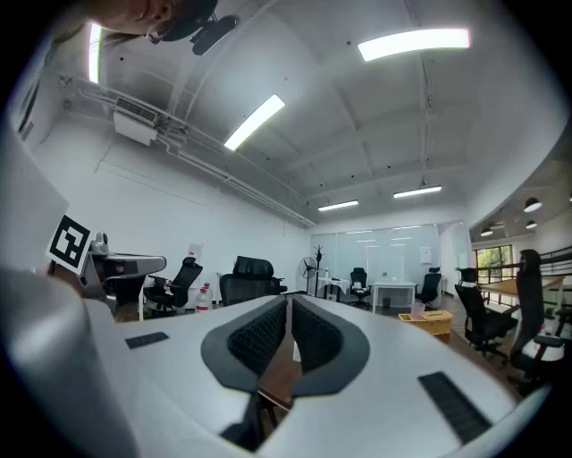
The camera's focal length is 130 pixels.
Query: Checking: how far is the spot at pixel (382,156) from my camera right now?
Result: 2.69 m.
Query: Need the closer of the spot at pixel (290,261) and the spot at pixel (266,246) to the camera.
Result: The spot at pixel (266,246).
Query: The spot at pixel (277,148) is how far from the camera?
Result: 3.01 m.
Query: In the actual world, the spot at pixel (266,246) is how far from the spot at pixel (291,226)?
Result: 1.35 m.
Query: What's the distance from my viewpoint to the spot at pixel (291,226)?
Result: 4.82 m.
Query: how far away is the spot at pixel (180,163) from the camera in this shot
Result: 2.27 m.
